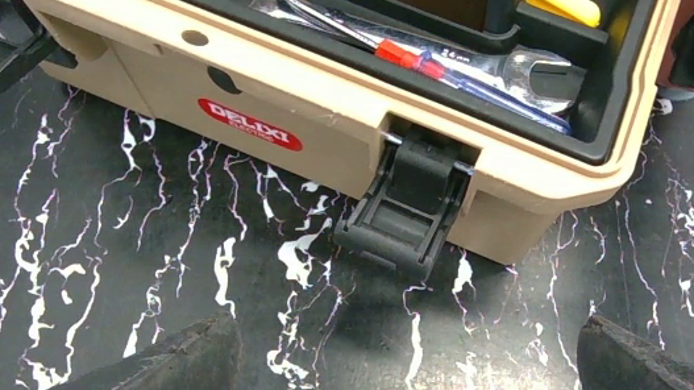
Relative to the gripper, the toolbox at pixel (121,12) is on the left.
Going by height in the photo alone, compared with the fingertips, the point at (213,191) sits higher.
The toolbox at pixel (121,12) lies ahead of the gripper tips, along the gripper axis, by 19.5 cm.
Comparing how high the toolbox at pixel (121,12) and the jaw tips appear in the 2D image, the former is higher.
